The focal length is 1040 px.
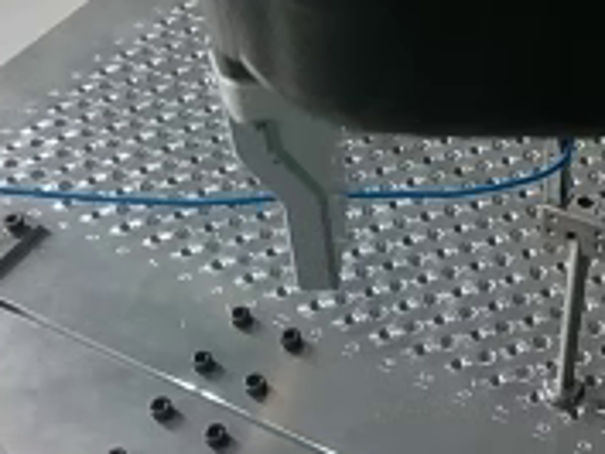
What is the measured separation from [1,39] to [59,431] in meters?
1.585

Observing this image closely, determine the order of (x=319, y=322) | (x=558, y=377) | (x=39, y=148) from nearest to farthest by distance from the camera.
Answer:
(x=558, y=377)
(x=319, y=322)
(x=39, y=148)

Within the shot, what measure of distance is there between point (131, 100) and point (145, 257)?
0.438 ft

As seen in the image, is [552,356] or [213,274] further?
[213,274]

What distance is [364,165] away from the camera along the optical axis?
59.8 centimetres

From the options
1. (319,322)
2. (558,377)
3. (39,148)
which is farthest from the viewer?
(39,148)

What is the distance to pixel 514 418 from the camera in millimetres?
472

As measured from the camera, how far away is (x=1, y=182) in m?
0.616

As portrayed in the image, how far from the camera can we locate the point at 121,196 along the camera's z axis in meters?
0.599

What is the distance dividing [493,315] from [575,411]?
0.067 m

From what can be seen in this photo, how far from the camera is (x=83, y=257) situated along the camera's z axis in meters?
0.569

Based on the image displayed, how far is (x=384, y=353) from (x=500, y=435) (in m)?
0.072

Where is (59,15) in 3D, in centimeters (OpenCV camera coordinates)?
(-44.3, -39.2, 199.7)

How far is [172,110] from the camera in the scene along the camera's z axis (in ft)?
2.123

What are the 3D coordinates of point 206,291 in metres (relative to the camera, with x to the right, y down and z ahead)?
(-0.048, 0.033, 0.544)

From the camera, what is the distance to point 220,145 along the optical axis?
2.044 feet

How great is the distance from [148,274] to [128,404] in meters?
0.081

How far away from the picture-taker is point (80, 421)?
498 mm

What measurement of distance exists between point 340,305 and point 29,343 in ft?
0.499

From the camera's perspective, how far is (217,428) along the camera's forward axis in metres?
0.483

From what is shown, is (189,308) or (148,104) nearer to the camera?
(189,308)

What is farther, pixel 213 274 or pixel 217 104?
pixel 217 104

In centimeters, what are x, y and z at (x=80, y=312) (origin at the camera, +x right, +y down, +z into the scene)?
(-11.0, 4.3, 54.3)
